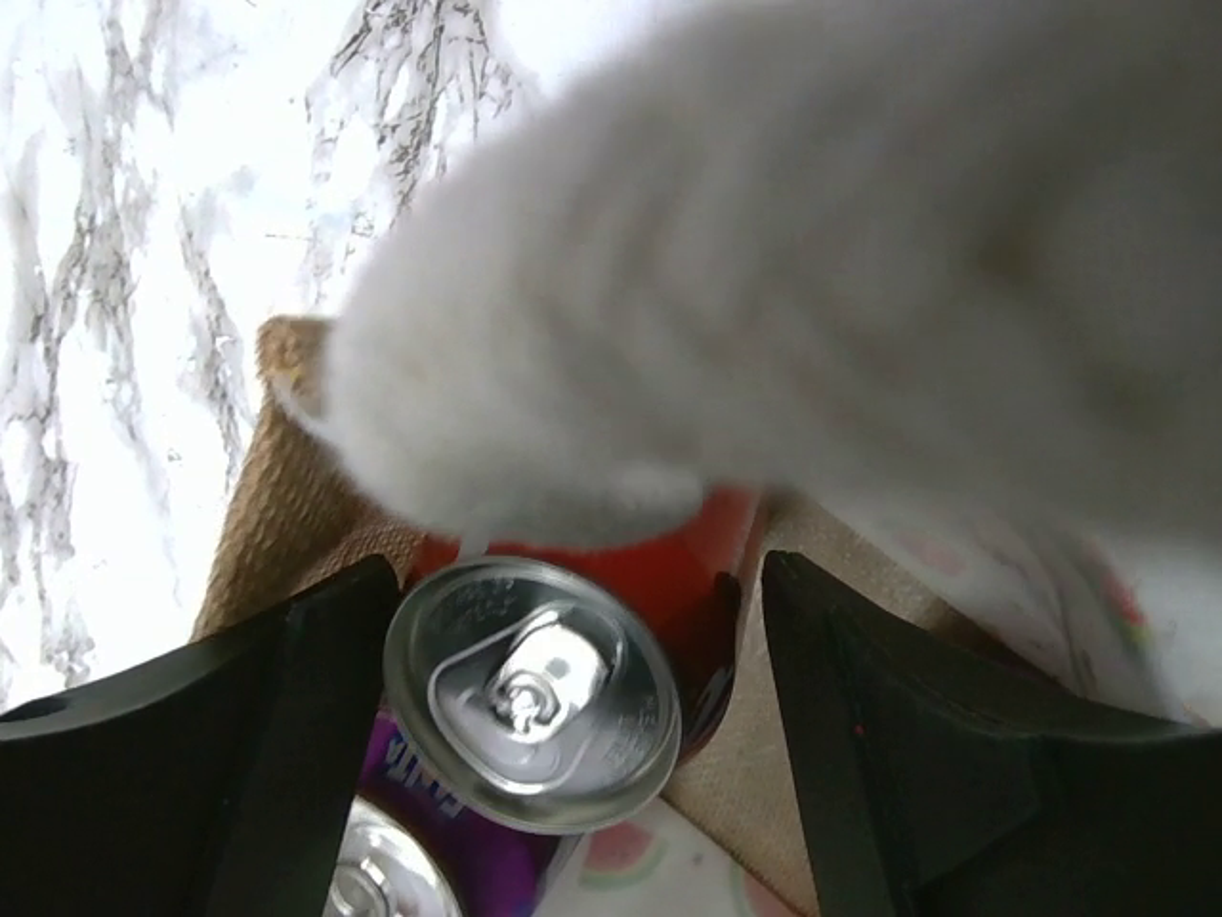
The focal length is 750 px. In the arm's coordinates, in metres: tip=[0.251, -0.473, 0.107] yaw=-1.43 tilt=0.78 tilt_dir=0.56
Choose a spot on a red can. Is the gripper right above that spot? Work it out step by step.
Red can: pixel (531, 692)
Spot straight below the gripper: (581, 561)
Gap right in the image ≈ 0.004 m
Gap up in the image ≈ -0.014 m
Image right, in the arm's axes = (cos(yaw), sin(yaw)) = (cos(-1.43), sin(-1.43)) = (0.140, -0.990)
Image up, in the arm's axes = (-sin(yaw), cos(yaw)) = (0.990, 0.140)
Move = gap right × image right + gap up × image up = 0.004 × (0.140, -0.990) + (-0.014) × (0.990, 0.140) = (-0.013, -0.006) m
Goal = tip + move = (0.251, -0.473) + (-0.013, -0.006) = (0.238, -0.479) m
Distance to move = √((-0.013)² + (-0.006)²) = 0.014 m
Lined up (within 0.02 m)? 0.014 < 0.02, so yes
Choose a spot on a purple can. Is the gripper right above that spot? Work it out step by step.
Purple can: pixel (430, 812)
Spot straight below the gripper: (581, 561)
Gap right in the image ≈ -0.024 m
Gap up in the image ≈ -0.049 m
Image right, in the arm's axes = (cos(yaw), sin(yaw)) = (cos(-1.43), sin(-1.43)) = (0.140, -0.990)
Image up, in the arm's axes = (-sin(yaw), cos(yaw)) = (0.990, 0.140)
Move = gap right × image right + gap up × image up = -0.024 × (0.140, -0.990) + (-0.049) × (0.990, 0.140) = (-0.052, 0.017) m
Goal = tip + move = (0.251, -0.473) + (-0.052, 0.017) = (0.199, -0.456) m
Distance to move = √((-0.052)² + 0.017²) = 0.055 m
Lined up (within 0.02 m)? 0.055 ≥ 0.02, so no
